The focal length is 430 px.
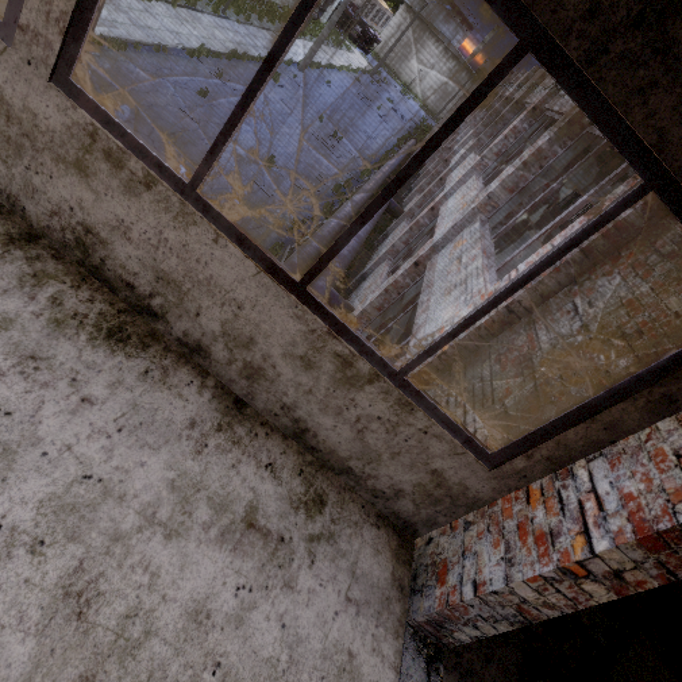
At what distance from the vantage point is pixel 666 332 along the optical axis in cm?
240

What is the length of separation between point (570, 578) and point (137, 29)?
2060 cm

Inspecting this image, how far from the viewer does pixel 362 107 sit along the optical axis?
34195 mm

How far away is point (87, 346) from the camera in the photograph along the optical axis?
7.42 ft

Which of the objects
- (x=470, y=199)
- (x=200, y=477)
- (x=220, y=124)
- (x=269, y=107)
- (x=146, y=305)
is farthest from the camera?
(x=269, y=107)

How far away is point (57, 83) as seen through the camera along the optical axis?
6.53ft

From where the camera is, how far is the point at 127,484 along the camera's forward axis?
2.02 m

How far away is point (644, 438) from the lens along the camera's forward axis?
6.83ft

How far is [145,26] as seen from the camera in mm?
16259

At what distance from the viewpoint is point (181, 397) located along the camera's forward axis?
2447 millimetres

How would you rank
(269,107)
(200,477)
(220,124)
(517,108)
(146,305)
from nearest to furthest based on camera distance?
(200,477) → (146,305) → (517,108) → (220,124) → (269,107)

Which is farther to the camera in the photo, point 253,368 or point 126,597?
point 253,368

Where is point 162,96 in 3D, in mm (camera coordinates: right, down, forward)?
(-5886, -8113, 13962)

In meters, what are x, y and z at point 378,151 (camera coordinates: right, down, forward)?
(2.61, -13.03, 28.74)

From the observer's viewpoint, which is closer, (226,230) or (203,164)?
(203,164)

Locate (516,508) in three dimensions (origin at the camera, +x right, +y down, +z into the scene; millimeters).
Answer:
(981, 925, 2447)

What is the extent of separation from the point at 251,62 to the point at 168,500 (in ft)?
84.5

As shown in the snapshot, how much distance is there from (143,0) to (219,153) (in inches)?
862

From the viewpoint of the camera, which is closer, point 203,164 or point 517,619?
point 203,164

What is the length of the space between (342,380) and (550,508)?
1.27 m

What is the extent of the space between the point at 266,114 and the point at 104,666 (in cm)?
2115

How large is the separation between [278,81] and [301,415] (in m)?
25.1

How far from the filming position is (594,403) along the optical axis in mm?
2135
